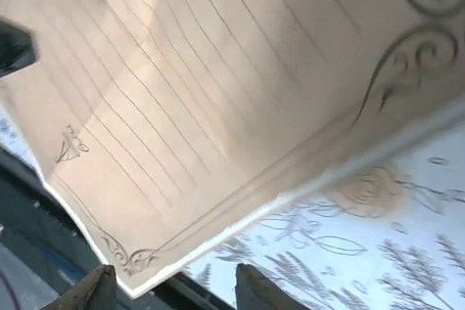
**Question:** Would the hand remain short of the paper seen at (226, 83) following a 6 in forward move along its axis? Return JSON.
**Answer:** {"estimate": false}

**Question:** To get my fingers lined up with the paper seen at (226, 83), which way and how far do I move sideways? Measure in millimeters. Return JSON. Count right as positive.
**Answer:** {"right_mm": 20}

